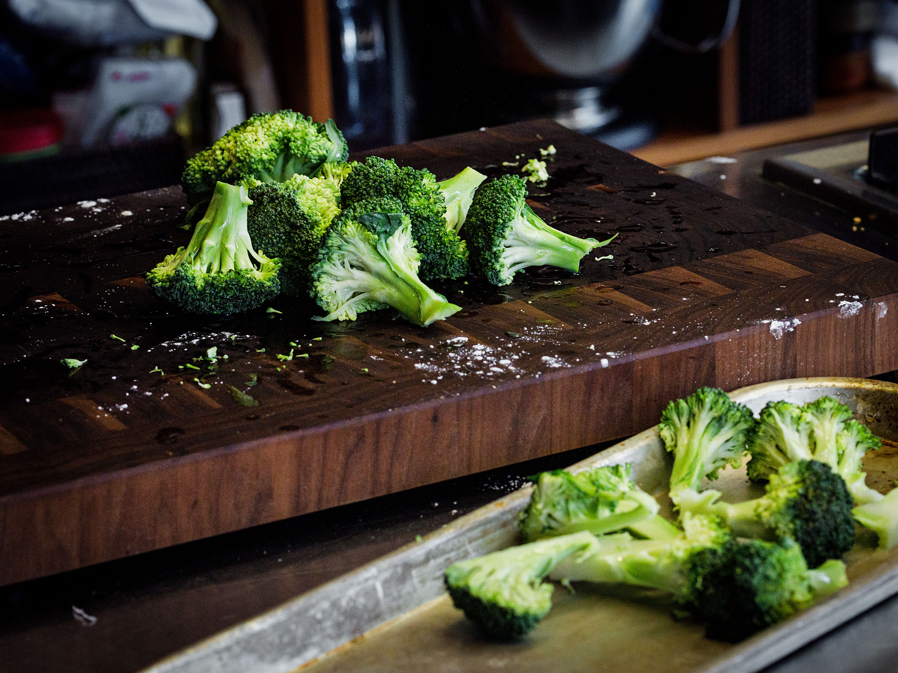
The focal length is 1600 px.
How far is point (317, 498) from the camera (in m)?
0.640
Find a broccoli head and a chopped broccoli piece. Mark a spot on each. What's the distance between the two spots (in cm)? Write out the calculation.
Broccoli head: at (796, 510), depth ~ 58.7 cm
Chopped broccoli piece: at (711, 574), depth ~ 55.8 cm
Gap in the image plane ~ 4.1 cm
Depth gap = 58.7 - 55.8 = 2.9 cm
Distance = sqrt(gap in the image plane**2 + depth gap**2) = sqrt(4.1**2 + 2.9**2) = 5.0 cm
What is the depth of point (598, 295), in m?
0.748
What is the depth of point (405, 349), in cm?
69.9
